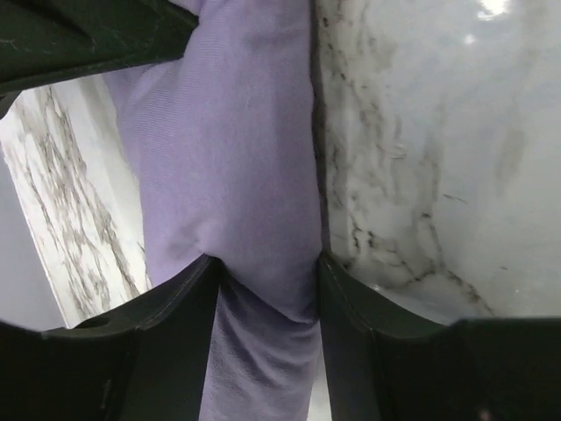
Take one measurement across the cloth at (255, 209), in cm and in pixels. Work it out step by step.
True size ≈ 7.4 cm
Edge pixels: (143, 215), (319, 206)
Size in pixels = √((319 − 143)² + (215 − 206)²) = 176 px
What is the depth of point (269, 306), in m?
0.137
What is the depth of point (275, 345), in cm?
14.5
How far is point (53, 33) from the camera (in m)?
0.109
